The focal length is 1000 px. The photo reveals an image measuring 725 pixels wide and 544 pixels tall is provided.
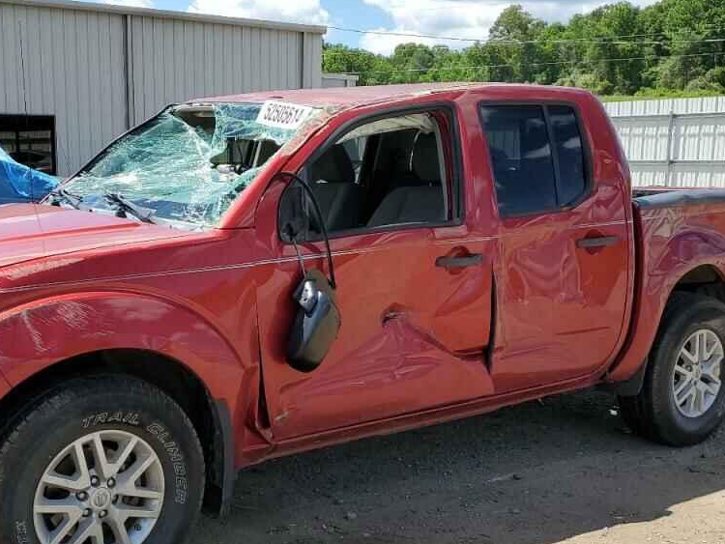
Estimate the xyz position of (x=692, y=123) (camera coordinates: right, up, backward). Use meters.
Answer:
(8.38, 3.76, -26.81)

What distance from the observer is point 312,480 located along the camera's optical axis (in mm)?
4984

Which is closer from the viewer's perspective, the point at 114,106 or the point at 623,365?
the point at 623,365

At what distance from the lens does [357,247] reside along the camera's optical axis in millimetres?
4178

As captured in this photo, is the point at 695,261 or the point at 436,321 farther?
the point at 695,261

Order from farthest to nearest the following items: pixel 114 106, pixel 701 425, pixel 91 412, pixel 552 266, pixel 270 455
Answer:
pixel 114 106 > pixel 701 425 > pixel 552 266 > pixel 270 455 > pixel 91 412

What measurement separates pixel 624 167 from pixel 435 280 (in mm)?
1432

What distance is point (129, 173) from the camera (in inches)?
185

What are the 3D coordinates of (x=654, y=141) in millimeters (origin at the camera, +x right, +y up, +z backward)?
(7689, 3411, -27625)

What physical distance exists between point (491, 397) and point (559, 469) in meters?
0.84

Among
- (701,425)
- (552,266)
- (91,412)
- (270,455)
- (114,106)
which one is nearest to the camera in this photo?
(91,412)

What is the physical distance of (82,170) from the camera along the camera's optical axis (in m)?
4.98

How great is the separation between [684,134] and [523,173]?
23430mm

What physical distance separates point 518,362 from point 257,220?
161 cm

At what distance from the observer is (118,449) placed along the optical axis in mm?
3456

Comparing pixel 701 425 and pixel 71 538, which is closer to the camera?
pixel 71 538

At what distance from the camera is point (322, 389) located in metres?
4.06

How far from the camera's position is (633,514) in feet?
15.5

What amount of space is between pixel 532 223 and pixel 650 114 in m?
24.2

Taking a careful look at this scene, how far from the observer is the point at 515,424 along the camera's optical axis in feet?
20.1

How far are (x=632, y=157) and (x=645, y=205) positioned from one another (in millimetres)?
23696

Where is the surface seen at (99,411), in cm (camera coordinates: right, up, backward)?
(-90, -48, -334)

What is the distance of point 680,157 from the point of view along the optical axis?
89.0ft
